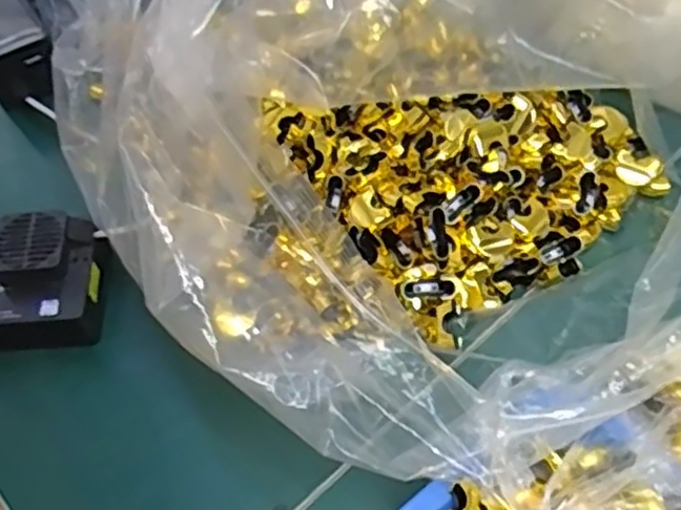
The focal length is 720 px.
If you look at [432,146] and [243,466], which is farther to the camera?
[432,146]

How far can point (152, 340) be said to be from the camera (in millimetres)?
423

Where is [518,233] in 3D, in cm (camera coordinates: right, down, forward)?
(10.8, -1.3, 43.7)

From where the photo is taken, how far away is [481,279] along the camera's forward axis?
0.419 metres

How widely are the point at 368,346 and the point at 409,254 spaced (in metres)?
0.063

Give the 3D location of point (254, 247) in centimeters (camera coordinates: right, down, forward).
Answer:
(-5.0, -0.5, 41.8)

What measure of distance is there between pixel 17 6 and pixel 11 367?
0.944 ft

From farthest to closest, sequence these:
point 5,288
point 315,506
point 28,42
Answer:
point 28,42 > point 5,288 > point 315,506

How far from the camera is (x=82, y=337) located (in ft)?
1.351

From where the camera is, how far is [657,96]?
0.485 m

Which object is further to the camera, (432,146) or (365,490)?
(432,146)

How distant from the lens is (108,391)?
0.420 meters

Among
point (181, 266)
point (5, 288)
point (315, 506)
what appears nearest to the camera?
point (181, 266)

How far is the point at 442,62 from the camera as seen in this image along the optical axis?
47.6 centimetres

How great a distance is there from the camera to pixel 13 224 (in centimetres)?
41.6

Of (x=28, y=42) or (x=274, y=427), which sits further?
(x=28, y=42)

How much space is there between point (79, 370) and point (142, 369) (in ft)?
0.129

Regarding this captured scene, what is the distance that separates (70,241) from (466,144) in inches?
9.73

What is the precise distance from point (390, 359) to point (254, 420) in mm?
82

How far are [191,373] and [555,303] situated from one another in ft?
0.695

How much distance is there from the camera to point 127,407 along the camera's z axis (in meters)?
0.415

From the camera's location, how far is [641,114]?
0.462 metres

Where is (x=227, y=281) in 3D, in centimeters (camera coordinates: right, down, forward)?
(-6.5, 1.5, 41.3)
